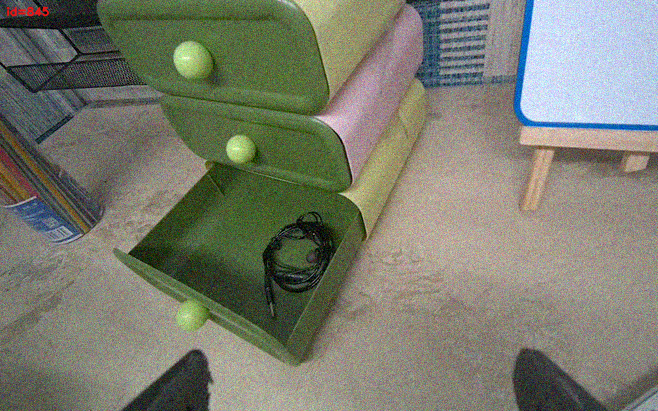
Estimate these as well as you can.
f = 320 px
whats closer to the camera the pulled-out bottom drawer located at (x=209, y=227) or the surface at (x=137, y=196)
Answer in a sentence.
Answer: Of the pulled-out bottom drawer located at (x=209, y=227) and the surface at (x=137, y=196), the camera is closer to the pulled-out bottom drawer located at (x=209, y=227).
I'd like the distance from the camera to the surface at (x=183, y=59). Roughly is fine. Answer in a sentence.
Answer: From the lens, the surface at (x=183, y=59) is about 23 centimetres away.
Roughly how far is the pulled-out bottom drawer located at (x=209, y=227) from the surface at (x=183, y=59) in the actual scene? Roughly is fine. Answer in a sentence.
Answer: The distance separating the pulled-out bottom drawer located at (x=209, y=227) and the surface at (x=183, y=59) is roughly 21 centimetres.
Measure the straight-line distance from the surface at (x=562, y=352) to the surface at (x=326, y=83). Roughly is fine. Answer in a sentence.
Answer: Measured in 3D, the distance from the surface at (x=562, y=352) to the surface at (x=326, y=83) is 25 centimetres.
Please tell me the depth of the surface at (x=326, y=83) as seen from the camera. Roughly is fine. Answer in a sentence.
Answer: Relative to the camera, the surface at (x=326, y=83) sits at a depth of 20 centimetres.
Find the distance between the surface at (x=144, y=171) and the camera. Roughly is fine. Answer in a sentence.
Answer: In this image, the depth of the surface at (x=144, y=171) is roughly 53 centimetres.
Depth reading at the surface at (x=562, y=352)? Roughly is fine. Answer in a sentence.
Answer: The surface at (x=562, y=352) is at a depth of 23 centimetres.
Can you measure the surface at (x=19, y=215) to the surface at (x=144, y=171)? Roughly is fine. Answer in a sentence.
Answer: distance from the surface at (x=19, y=215) to the surface at (x=144, y=171) is roughly 15 centimetres
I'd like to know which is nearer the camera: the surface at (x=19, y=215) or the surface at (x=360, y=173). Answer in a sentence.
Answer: Of the surface at (x=19, y=215) and the surface at (x=360, y=173), nearest the camera position is the surface at (x=360, y=173).
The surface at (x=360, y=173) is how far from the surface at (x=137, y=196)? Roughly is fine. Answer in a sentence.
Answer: Between the surface at (x=137, y=196) and the surface at (x=360, y=173), the distance is 36 centimetres.
